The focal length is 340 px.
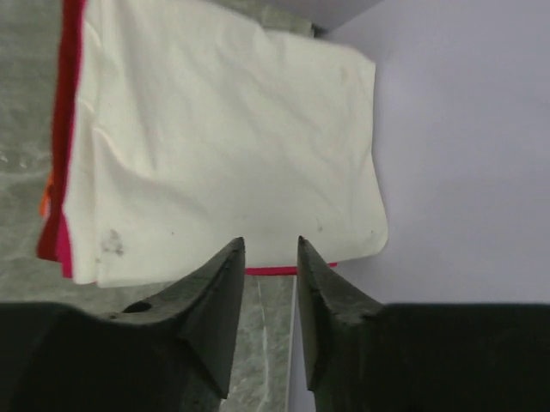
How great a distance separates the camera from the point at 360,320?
0.04 meters

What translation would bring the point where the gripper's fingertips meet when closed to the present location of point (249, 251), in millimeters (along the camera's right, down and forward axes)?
(-21, 20, 124)

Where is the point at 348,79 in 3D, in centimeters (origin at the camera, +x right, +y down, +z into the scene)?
(6.9, -12.9, 34.8)

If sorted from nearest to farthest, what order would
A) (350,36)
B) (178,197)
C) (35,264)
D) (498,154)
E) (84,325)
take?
(84,325), (178,197), (498,154), (35,264), (350,36)

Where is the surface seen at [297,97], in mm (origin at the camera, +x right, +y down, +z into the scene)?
(15, -100, 315)

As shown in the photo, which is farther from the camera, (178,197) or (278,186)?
(278,186)

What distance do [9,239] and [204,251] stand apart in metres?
0.18

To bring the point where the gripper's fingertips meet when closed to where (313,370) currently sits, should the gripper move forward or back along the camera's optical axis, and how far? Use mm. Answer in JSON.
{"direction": "back", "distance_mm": 74}

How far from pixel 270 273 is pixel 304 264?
214mm

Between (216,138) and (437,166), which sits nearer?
(216,138)

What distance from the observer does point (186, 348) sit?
65 mm

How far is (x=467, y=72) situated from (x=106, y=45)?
0.29m

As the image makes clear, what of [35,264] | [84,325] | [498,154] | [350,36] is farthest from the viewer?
[350,36]

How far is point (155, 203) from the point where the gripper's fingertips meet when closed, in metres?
0.12

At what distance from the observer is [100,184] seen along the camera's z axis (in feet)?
0.73

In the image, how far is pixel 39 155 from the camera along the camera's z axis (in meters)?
0.29

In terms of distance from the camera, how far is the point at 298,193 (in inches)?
11.84

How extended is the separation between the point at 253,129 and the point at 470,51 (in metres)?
0.20

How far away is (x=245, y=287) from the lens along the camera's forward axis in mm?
409

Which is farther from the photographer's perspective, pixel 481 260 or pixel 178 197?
pixel 481 260

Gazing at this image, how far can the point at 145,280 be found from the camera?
0.23m

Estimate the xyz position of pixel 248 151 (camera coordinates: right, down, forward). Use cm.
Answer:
(-2.7, -4.4, 28.1)

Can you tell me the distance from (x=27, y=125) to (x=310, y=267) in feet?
1.00

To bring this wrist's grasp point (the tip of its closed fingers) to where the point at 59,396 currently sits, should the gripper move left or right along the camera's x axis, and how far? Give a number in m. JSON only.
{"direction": "left", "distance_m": 0.018}

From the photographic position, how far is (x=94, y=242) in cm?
21.8

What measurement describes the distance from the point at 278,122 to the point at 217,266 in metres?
0.22

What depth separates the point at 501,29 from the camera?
10.55 inches
